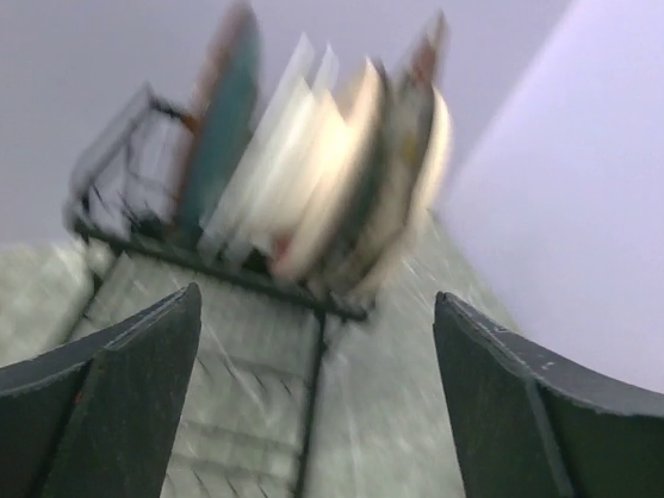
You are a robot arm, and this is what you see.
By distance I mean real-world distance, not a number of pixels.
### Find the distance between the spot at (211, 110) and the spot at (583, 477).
30.9 centimeters

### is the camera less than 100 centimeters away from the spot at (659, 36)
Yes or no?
Yes

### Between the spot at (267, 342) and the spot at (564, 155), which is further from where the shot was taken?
The spot at (564, 155)

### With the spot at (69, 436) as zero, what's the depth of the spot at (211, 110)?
24.3 centimeters

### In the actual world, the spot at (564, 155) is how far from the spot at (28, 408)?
84.4 centimeters

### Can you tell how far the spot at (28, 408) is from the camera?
6.5 centimeters

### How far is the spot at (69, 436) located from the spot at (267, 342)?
57.0 centimeters

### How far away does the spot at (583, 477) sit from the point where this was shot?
6.2 centimeters

